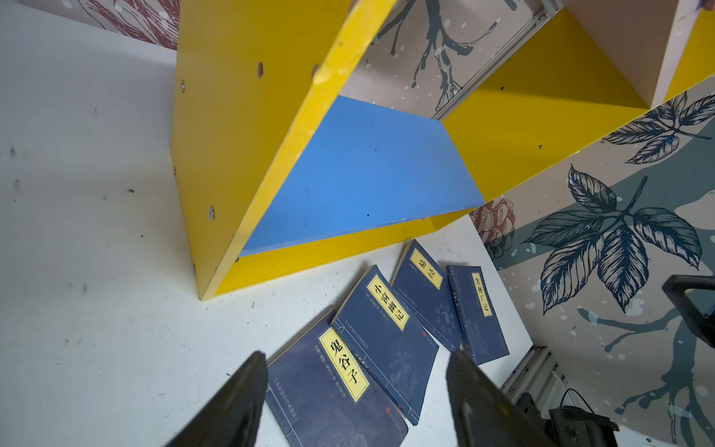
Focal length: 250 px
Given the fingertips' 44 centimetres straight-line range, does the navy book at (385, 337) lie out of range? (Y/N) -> N
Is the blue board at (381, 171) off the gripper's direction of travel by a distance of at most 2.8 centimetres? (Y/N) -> N
